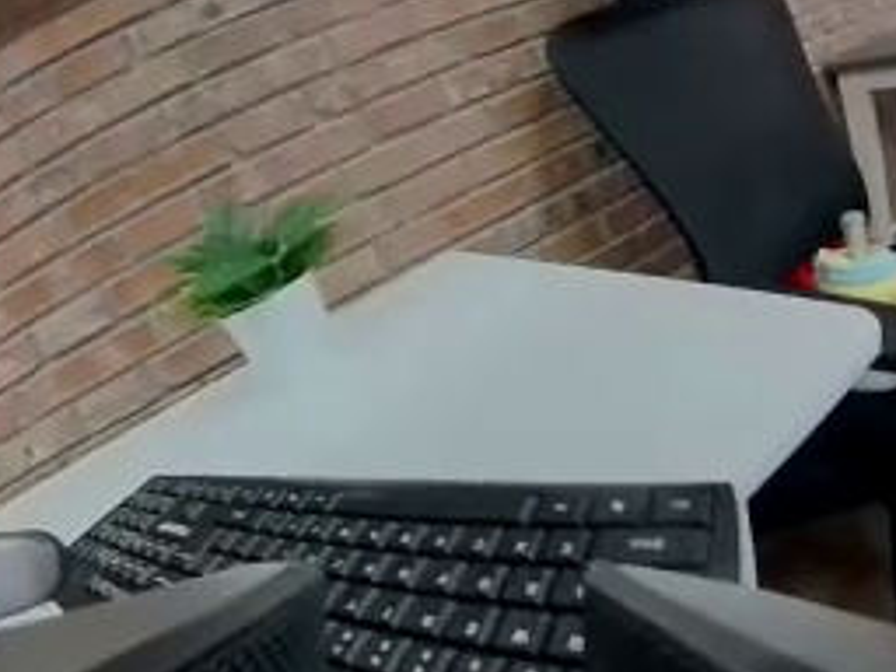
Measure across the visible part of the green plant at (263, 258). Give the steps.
Real size ~ 15.1 cm
Opposite edges: (173, 266), (326, 253)
Size in pixels = sqrt((326 - 173)**2 + (266 - 253)**2) = 154 px
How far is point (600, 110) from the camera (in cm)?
68.7
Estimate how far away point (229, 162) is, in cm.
66.5
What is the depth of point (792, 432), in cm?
20.8
